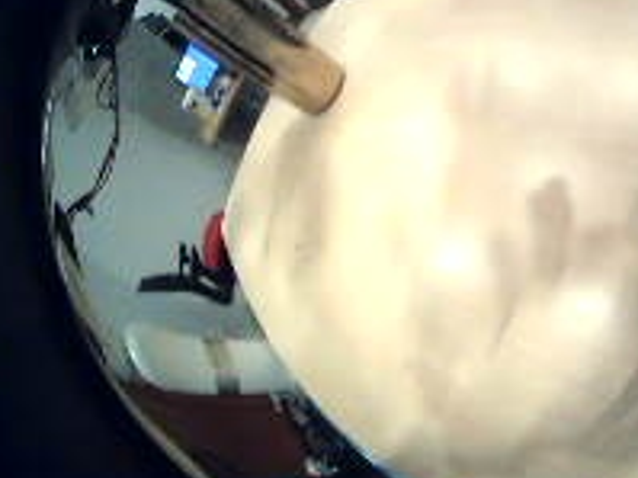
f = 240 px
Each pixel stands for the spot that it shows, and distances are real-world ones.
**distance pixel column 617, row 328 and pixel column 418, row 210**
around 7.1 in

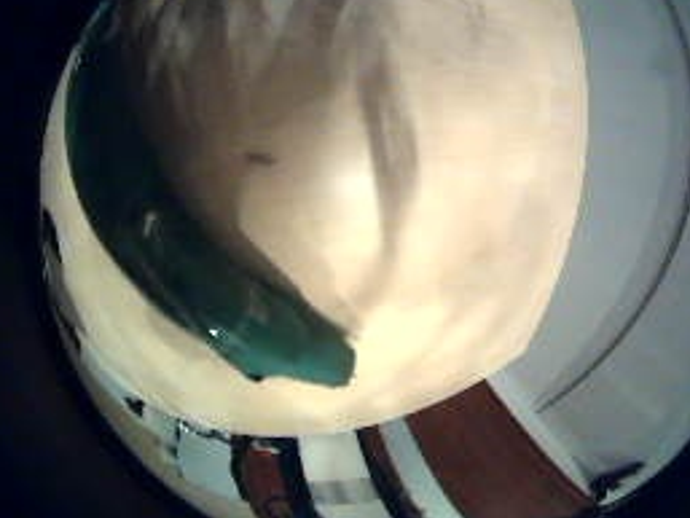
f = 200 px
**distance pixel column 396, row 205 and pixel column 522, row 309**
around 7.8 in

